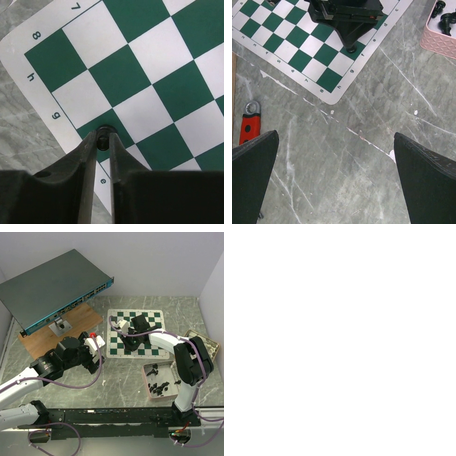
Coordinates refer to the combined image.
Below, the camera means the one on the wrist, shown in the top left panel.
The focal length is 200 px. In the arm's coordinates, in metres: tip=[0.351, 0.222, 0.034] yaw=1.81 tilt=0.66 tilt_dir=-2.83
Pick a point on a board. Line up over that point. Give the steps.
Board: at (207, 79)
Where the gripper would land: (105, 126)
Gap right in the image ≈ 0.081 m
Gap up in the image ≈ 0.041 m
Image right, in the arm's axes = (cos(yaw), sin(yaw)) = (cos(1.81), sin(1.81)) = (-0.237, 0.972)
Image up, in the arm's axes = (-sin(yaw), cos(yaw)) = (-0.972, -0.237)
Move = gap right × image right + gap up × image up = 0.081 × (-0.237, 0.972) + 0.041 × (-0.972, -0.237) = (-0.059, 0.069) m
New position = tip + move = (0.351, 0.222) + (-0.059, 0.069) = (0.292, 0.291) m
Length of the move = √((-0.059)² + 0.069²) = 0.091 m
Already lined up (within 0.02 m)? 0.091 ≥ 0.02, so no
